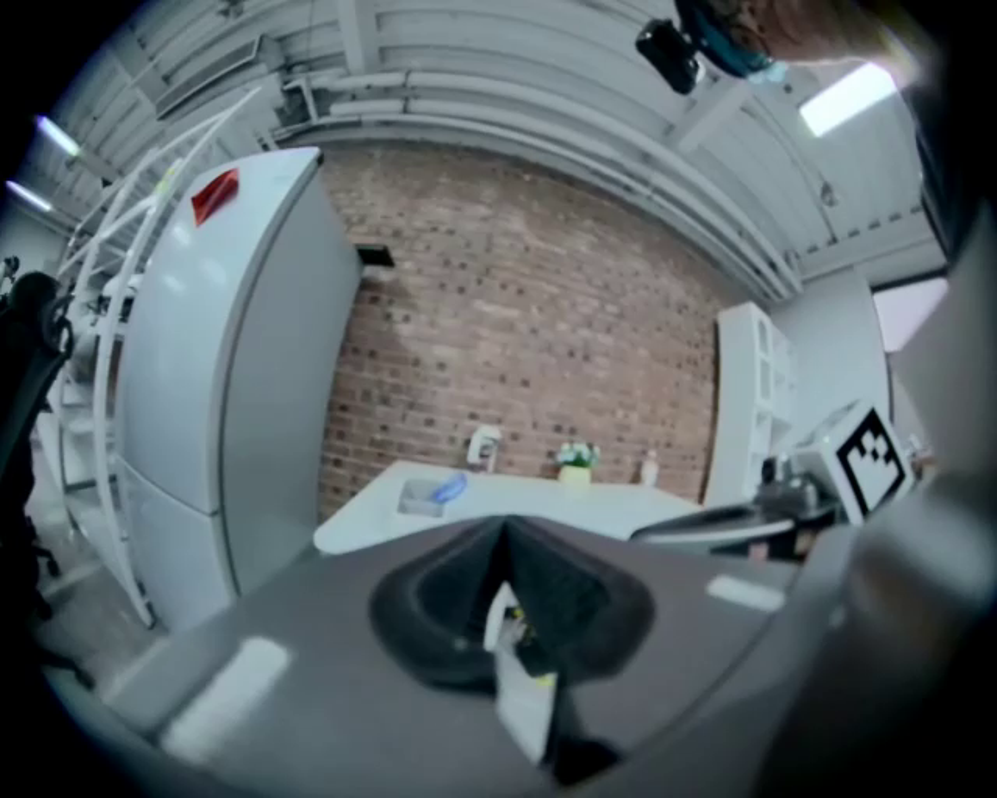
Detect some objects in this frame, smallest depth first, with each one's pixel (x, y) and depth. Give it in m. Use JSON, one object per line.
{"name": "potted plant", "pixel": [577, 460], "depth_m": 0.914}
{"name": "white bottle", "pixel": [650, 466], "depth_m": 1.016}

